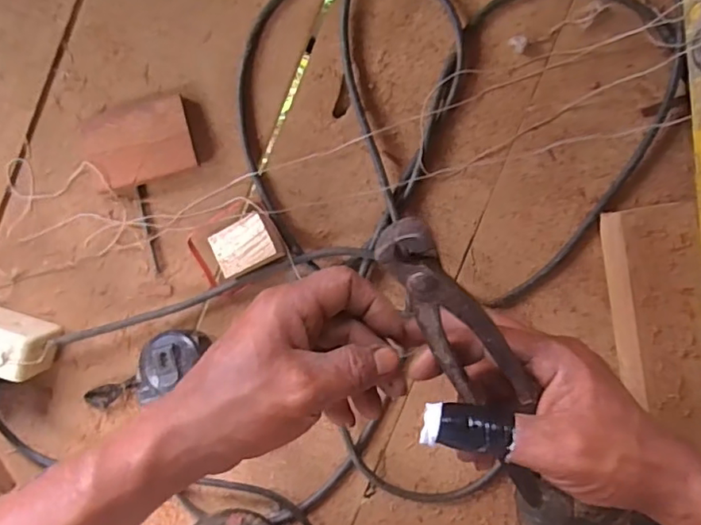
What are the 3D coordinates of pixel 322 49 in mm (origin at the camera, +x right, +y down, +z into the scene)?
(-24, -182, 487)

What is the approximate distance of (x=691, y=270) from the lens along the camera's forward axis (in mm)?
447

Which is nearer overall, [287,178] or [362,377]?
[362,377]

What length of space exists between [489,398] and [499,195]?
0.678 ft

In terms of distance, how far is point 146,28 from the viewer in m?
0.494

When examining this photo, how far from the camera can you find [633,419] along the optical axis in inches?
11.39

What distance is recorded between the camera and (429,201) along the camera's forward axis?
19.24 inches

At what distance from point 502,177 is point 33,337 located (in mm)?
411

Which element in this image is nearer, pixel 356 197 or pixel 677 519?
pixel 677 519

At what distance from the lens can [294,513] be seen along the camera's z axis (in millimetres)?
504

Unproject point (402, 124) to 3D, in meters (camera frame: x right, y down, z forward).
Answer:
(0.044, -0.119, 0.489)

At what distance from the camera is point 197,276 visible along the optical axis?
50.7 centimetres

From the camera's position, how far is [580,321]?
0.493 meters

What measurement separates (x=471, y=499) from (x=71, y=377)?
0.375 m

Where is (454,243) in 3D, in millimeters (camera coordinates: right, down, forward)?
(89, -16, 486)

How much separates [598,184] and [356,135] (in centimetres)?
20.9

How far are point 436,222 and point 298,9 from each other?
21.6 centimetres

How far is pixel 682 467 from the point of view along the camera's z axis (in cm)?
28.7

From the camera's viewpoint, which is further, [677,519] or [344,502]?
[344,502]

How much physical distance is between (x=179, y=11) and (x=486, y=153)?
0.949 feet

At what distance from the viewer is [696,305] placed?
0.446 metres
